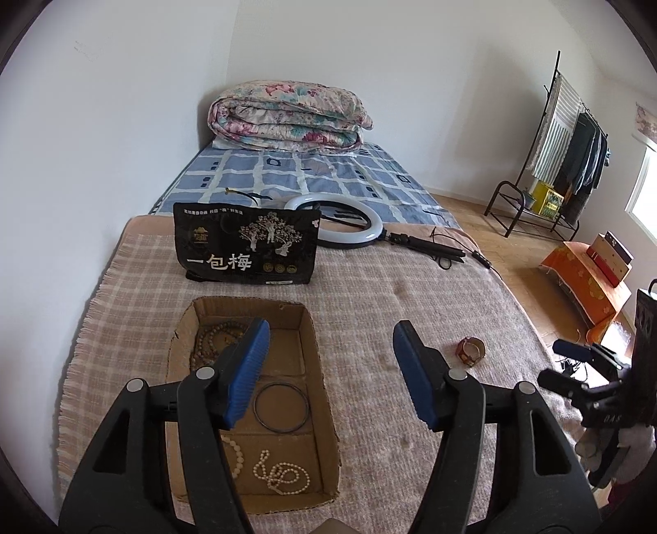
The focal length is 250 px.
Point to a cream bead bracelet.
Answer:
[235, 456]

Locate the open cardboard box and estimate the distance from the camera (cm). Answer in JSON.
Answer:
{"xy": [282, 349], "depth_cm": 34.3}

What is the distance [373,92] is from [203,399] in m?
1.757

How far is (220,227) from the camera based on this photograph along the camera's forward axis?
0.366 m

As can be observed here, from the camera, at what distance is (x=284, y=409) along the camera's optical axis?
27.5cm

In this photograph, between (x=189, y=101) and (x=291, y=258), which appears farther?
(x=189, y=101)

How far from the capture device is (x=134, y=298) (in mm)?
342

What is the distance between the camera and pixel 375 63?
1235mm

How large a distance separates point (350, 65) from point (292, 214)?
4.707ft

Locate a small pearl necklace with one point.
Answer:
(283, 475)

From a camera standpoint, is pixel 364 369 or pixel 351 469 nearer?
pixel 351 469

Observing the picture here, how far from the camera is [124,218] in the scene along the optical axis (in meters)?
0.443

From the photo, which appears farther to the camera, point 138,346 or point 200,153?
point 200,153

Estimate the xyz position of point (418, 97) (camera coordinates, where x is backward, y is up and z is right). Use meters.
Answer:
(-1.420, 1.117, 0.620)

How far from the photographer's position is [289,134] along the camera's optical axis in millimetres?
1033

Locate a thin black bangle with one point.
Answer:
(280, 407)

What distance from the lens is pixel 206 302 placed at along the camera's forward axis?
12.39 inches

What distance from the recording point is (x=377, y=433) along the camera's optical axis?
0.884ft

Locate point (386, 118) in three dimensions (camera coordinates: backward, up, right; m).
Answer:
(-1.509, 0.955, 0.388)

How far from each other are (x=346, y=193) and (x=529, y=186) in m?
1.959

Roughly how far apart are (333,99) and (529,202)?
181.3 cm
